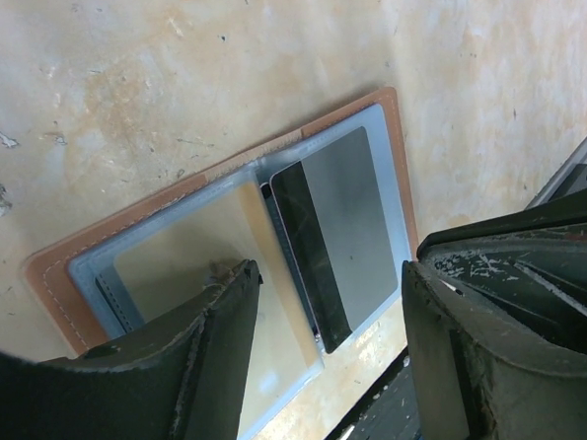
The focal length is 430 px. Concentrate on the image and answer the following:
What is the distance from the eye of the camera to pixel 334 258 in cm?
18.1

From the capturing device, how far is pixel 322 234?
0.571 feet

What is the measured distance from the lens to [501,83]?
0.285 m

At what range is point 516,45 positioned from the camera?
0.294 meters

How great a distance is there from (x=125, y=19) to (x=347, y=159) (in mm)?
95

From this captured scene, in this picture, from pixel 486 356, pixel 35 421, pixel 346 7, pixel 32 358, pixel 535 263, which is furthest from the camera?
pixel 346 7

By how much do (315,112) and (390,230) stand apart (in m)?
0.069

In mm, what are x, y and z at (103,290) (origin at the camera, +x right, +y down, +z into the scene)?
(-55, 21, 129)

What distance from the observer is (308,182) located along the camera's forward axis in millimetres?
166

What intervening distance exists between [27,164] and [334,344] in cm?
13.5

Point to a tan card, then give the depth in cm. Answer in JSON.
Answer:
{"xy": [190, 247], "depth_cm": 14.3}

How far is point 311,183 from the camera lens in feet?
0.549

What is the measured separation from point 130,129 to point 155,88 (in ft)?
0.050

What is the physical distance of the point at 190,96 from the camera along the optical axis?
141mm

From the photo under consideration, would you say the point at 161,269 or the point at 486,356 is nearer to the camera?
the point at 486,356

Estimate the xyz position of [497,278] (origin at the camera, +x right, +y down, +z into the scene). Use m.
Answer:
(0.082, 0.023, 0.164)

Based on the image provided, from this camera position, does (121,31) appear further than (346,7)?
No

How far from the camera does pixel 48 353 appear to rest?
0.125m
